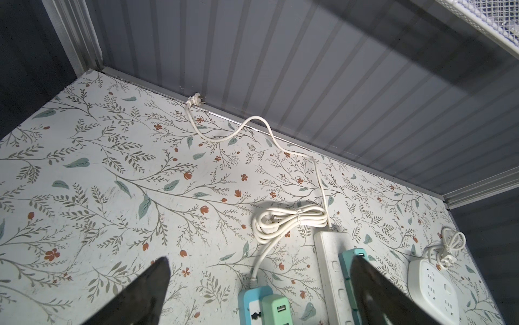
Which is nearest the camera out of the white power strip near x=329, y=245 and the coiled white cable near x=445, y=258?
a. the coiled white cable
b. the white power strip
b
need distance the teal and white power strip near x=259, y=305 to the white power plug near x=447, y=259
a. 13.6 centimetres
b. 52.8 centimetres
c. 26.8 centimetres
b
